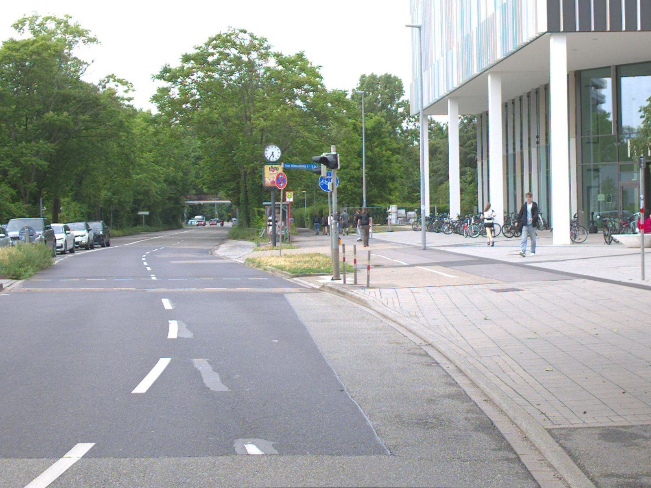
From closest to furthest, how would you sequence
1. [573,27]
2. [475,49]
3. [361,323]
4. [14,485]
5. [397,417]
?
1. [14,485]
2. [397,417]
3. [361,323]
4. [573,27]
5. [475,49]

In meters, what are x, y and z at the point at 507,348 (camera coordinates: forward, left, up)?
(15.67, -2.05, -1.17)

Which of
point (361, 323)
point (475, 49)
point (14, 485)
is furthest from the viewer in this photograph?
point (475, 49)

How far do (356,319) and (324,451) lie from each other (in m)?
12.0

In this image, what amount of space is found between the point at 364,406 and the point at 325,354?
4062 mm

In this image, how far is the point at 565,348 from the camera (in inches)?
600

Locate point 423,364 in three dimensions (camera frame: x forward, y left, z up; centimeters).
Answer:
(1460, -103, -126)

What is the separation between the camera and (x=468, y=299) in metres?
23.8

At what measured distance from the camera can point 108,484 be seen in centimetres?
797

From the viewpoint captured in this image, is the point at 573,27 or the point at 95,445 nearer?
the point at 95,445

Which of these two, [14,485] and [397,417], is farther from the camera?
[397,417]

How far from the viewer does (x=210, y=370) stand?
1392 centimetres

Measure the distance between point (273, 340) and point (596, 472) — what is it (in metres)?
9.49

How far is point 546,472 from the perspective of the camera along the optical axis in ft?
27.3

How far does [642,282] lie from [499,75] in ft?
155

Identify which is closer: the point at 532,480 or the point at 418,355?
the point at 532,480

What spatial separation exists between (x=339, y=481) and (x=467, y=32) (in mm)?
68434

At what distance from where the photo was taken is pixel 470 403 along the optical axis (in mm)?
11507

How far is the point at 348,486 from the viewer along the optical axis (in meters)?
7.88

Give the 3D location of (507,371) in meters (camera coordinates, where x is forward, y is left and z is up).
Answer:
(13.56, -1.77, -1.23)

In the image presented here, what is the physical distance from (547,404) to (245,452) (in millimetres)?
3054

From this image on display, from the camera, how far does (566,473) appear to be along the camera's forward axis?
8.26 m

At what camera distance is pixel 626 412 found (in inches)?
414
